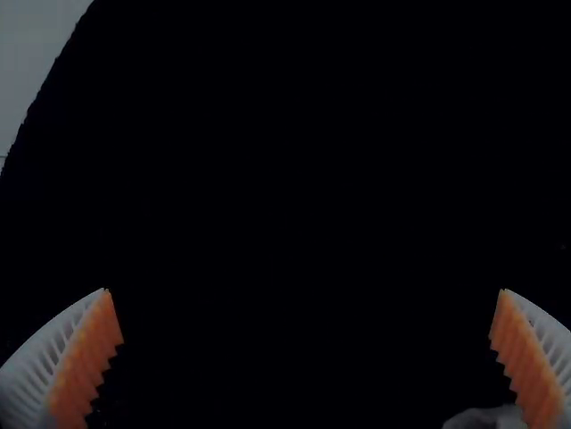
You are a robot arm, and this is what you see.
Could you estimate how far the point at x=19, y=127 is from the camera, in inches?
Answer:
The depth is 9.0 inches.
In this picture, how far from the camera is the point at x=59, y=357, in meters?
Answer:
The point at x=59, y=357 sits about 0.093 meters away.
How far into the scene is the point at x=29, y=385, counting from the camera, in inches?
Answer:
The camera is 3.3 inches from the point at x=29, y=385.
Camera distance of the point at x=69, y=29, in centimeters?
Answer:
It's roughly 27.1 centimeters from the lens.
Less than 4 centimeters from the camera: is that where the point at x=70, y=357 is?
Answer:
no
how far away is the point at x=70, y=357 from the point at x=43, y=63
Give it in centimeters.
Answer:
23.8 centimeters
